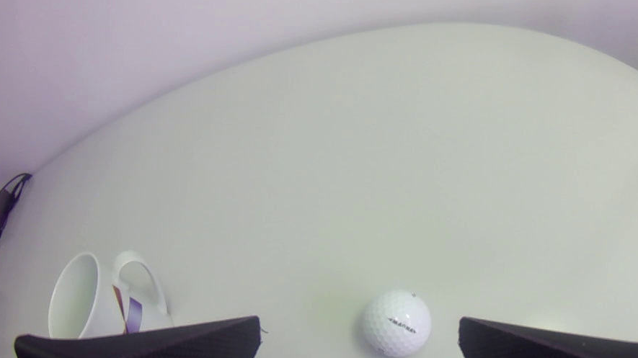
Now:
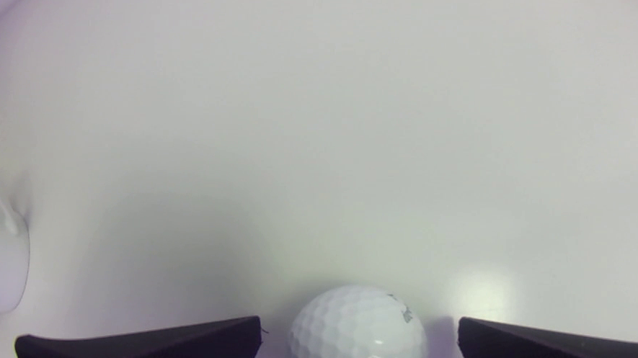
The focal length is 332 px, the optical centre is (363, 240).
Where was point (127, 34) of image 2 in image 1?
[218, 186]
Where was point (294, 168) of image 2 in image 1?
[352, 252]
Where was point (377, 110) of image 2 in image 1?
[388, 213]
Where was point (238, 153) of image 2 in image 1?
[320, 250]
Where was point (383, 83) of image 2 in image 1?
[388, 197]
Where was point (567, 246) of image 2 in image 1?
[510, 253]
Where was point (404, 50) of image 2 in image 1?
[395, 174]
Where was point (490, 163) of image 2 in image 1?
[453, 224]
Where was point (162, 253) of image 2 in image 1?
[286, 308]
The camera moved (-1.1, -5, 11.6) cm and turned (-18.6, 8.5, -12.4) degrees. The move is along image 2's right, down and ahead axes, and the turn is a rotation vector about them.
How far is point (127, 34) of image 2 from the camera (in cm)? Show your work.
Match in image 1: (218, 186)
Lens distortion: too large to triangulate
Depth by eye: about 14.9 cm
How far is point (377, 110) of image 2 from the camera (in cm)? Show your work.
Match in image 1: (388, 213)
Lens distortion: too large to triangulate
Depth by eye: about 13.8 cm
